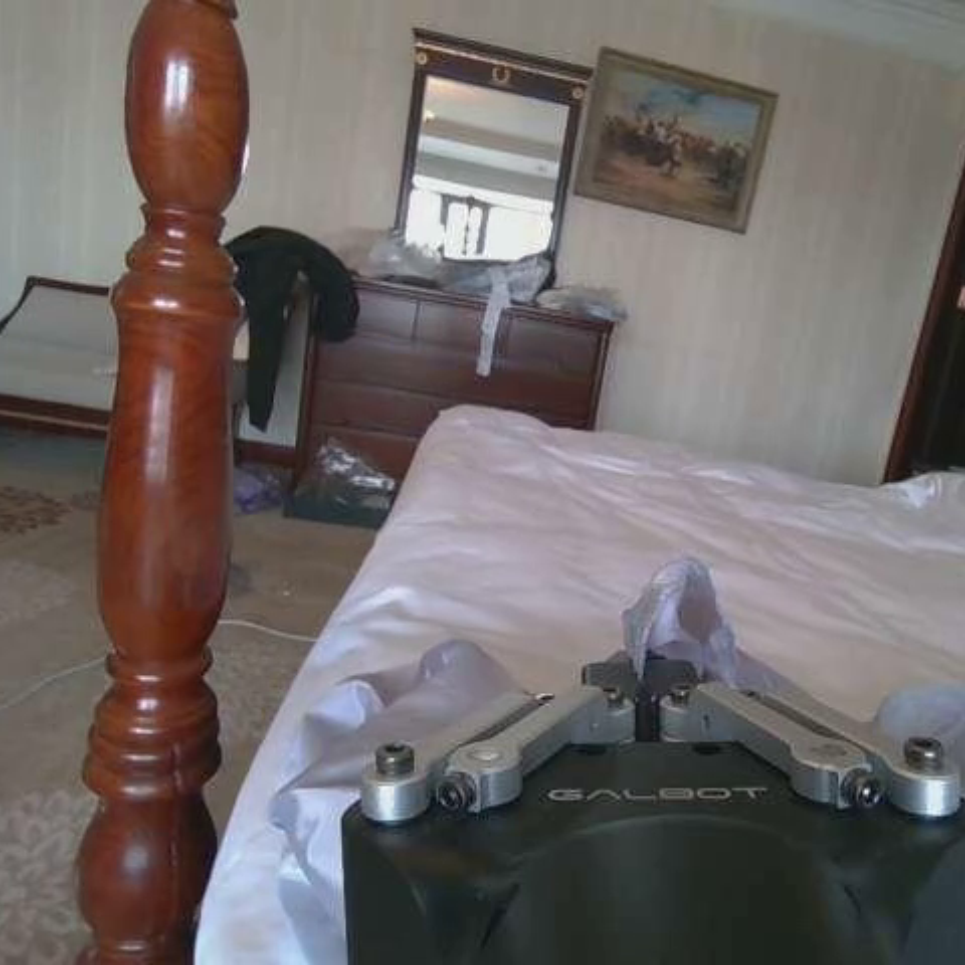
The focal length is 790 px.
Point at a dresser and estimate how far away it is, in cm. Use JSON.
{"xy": [374, 391], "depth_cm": 312.8}
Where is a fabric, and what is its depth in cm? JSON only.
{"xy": [527, 531], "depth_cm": 86.0}
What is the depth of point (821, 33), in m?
3.497
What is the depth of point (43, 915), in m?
1.021
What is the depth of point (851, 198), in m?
3.680
